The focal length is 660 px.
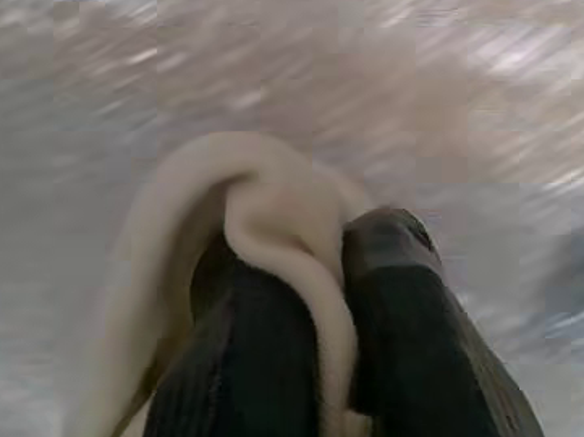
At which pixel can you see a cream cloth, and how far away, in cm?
(228,224), 7.5 cm

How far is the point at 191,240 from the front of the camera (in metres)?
0.081

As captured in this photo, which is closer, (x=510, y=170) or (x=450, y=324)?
(x=450, y=324)

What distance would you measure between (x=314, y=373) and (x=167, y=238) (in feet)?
0.093

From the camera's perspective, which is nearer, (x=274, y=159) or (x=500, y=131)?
(x=274, y=159)

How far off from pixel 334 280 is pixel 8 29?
168 millimetres

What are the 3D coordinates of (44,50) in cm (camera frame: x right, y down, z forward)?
(-7.6, -5.1, 19.5)

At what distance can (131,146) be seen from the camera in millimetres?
201

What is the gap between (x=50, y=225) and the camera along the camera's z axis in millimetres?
221

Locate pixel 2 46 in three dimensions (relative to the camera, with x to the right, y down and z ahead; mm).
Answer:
(-91, -54, 199)

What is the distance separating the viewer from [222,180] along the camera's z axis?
0.261 feet

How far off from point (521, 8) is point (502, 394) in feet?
0.420

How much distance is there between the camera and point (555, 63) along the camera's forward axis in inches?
6.54

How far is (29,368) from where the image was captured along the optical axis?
250 mm

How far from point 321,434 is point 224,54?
0.458 ft

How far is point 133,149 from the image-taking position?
0.201 metres

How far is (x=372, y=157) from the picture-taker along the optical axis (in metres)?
0.185
